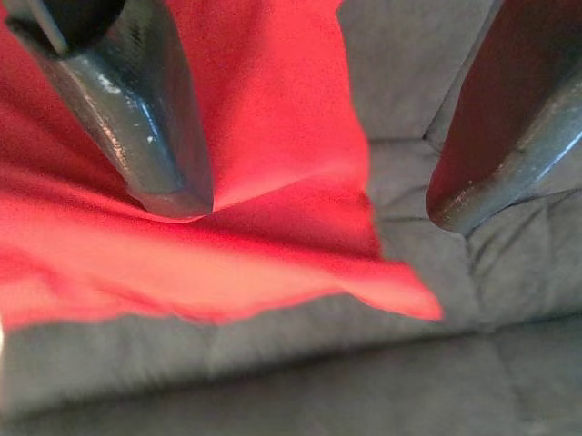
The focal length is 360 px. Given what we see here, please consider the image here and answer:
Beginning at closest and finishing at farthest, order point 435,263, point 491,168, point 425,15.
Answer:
point 491,168, point 425,15, point 435,263

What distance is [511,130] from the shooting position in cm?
6.3

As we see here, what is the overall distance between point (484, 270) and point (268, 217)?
1.847 ft

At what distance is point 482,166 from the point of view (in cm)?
7.2

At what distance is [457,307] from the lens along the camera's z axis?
550 mm

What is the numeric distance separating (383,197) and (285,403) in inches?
13.03

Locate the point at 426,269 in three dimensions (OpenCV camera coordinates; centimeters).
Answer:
(21.0, 7.5, 55.0)

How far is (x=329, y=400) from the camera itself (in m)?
0.45

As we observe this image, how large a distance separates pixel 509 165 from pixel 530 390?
57.9cm

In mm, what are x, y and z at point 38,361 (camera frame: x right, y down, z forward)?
(-325, 181, 458)

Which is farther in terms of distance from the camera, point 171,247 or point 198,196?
point 171,247

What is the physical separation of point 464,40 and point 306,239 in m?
0.48

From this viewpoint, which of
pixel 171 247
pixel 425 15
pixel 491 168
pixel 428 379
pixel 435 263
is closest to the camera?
pixel 491 168

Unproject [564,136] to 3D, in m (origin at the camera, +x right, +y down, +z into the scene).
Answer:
(0.045, -0.014, 0.058)

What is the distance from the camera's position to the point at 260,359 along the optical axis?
0.49 metres

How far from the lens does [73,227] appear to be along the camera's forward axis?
0.307 ft

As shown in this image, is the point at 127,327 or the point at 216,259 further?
the point at 127,327

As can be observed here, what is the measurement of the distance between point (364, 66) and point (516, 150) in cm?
44.6

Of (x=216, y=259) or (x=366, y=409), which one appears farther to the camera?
(x=366, y=409)

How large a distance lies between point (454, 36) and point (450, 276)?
1.128ft

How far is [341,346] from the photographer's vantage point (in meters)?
0.51

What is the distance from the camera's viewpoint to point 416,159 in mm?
599

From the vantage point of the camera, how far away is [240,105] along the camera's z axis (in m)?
0.11
